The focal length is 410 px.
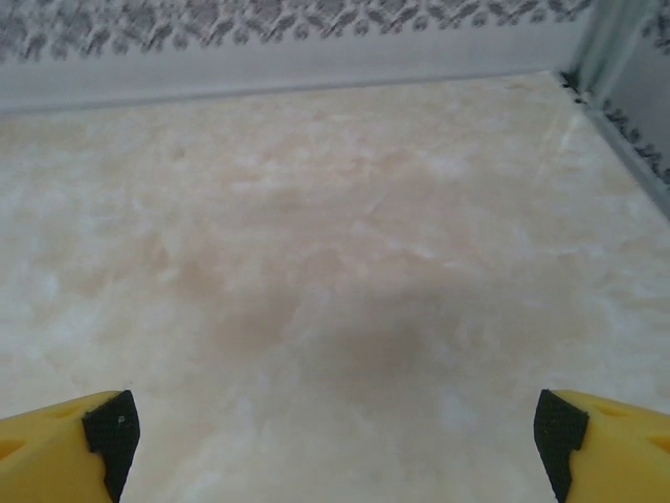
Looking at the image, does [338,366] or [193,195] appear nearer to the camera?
[338,366]

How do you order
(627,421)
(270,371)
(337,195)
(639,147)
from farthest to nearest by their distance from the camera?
(639,147) > (337,195) > (270,371) > (627,421)

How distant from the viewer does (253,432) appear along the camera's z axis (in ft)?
0.707

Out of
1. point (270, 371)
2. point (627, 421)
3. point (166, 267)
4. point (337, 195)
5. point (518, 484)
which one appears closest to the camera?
point (627, 421)

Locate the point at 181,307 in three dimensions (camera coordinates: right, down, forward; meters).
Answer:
(-0.098, 0.033, 0.263)

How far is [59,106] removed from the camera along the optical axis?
0.409 meters

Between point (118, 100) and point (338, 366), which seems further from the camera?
point (118, 100)

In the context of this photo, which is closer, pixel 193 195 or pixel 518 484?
pixel 518 484

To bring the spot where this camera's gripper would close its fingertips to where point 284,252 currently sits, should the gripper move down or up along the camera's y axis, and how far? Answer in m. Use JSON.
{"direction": "up", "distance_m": 0.038}

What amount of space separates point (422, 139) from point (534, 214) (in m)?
0.115

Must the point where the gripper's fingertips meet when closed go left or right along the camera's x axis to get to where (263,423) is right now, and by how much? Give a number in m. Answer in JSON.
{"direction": "left", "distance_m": 0.039}

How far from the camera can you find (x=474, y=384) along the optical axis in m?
0.228

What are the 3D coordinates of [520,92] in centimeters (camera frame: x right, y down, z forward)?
(18.3, -16.0, 40.2)

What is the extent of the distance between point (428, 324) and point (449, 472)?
82 mm

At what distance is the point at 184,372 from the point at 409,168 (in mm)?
227

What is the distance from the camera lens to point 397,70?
1.419 feet

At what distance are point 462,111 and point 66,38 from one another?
384mm

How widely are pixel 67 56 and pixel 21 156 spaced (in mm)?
118

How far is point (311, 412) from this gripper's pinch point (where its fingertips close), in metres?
0.138

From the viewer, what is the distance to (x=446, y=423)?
216 mm

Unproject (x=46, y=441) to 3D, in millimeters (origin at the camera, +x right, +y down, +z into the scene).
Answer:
(-48, 31, 67)

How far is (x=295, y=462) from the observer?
20.6 centimetres

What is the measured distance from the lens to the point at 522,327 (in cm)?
24.8

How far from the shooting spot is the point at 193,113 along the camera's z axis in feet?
1.290

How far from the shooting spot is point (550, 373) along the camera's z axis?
0.757 ft

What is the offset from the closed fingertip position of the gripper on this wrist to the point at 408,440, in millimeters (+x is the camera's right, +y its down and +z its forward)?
(37, 60, 118)

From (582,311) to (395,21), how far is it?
31.9 cm
